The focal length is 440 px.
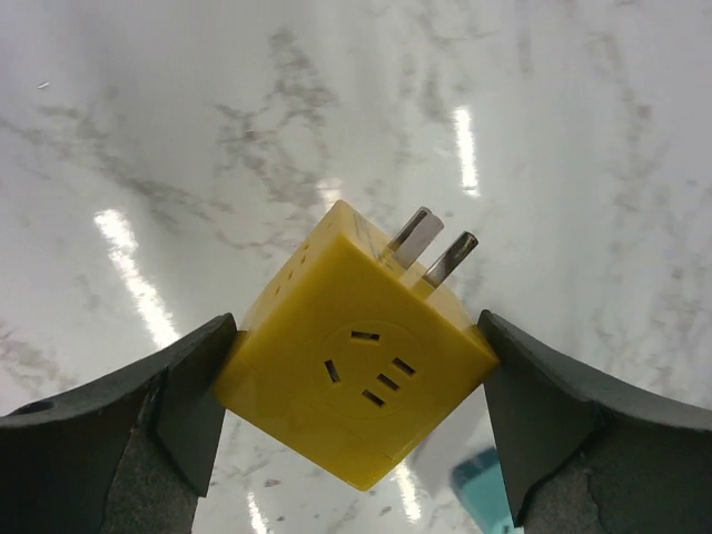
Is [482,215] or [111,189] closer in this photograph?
[111,189]

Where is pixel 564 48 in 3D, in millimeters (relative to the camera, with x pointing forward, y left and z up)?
(285, -133, 145)

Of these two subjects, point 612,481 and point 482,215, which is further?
point 482,215

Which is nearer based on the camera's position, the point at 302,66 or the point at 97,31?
the point at 97,31

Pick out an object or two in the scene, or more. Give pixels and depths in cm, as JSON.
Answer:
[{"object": "yellow cube", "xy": [356, 368], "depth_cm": 11.9}]

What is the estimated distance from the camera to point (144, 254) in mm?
223

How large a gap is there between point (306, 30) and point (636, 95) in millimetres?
253

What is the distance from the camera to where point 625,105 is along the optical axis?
0.319 m

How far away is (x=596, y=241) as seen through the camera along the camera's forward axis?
0.348m

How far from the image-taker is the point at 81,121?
0.197 m

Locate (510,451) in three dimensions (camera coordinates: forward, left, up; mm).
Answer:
(116, -39, -49)

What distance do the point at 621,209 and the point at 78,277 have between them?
378 millimetres

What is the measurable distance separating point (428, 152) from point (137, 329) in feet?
0.642

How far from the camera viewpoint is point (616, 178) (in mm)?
337

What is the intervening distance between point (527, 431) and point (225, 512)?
0.842 feet

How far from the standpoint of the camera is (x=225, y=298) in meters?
0.246

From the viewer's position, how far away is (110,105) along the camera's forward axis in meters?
0.199

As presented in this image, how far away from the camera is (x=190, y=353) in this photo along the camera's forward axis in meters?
0.106
